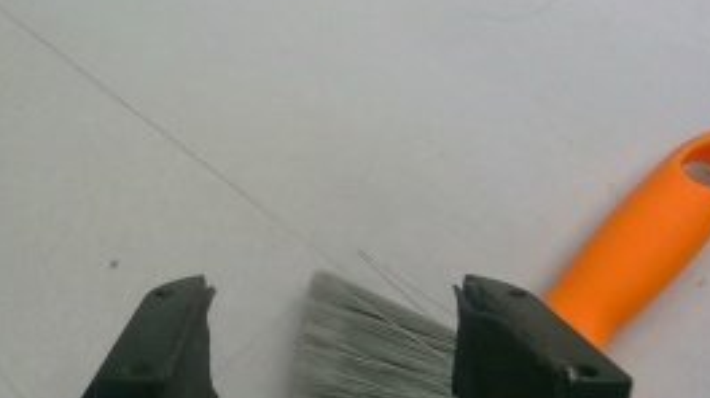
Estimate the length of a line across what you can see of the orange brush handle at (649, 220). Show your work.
Real span ≈ 2.5 cm
Edge pixels: (627, 198), (688, 259)
Apparent span = √((688 - 627)² + (259 - 198)²) = 86 px
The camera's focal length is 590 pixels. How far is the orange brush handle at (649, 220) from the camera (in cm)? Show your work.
Depth = focal length · real span / apparent span = 590 · 2.5 / 86 = 17.2 cm
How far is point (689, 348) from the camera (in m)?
0.16
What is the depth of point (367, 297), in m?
0.17
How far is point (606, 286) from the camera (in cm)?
16.4
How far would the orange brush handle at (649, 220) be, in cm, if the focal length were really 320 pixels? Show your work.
Depth = focal length · real span / apparent span = 320 · 2.5 / 86 = 9.3 cm
